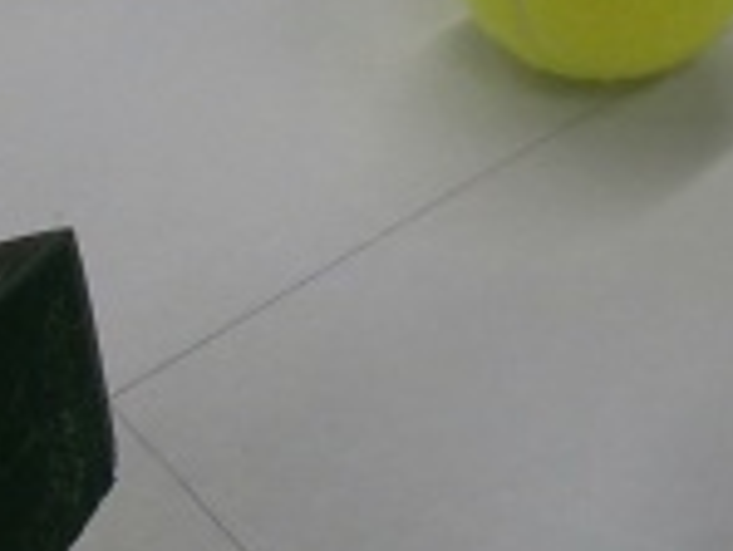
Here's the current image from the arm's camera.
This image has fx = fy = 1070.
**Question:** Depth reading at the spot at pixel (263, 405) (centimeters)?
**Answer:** 16.7 centimeters.

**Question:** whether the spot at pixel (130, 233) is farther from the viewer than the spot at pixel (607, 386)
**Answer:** Yes.

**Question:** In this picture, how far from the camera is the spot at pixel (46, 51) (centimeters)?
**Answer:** 23.3 centimeters.

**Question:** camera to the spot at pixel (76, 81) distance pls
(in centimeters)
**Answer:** 22.6 centimeters.

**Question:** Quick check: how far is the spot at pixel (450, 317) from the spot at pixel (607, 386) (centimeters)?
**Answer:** 2.9 centimeters.

